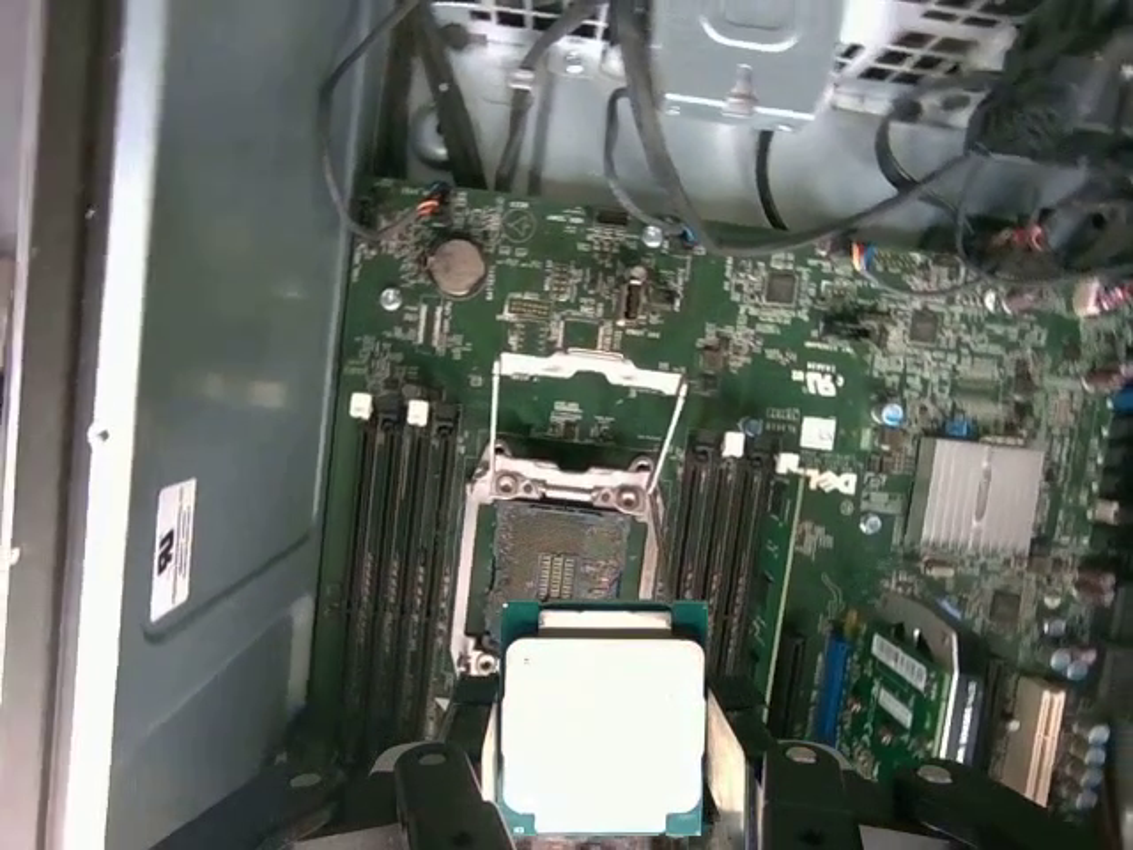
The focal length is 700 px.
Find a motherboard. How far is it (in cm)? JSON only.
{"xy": [592, 408], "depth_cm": 27.2}
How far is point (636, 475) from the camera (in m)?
0.26
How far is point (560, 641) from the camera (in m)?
0.14
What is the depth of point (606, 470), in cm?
26.5
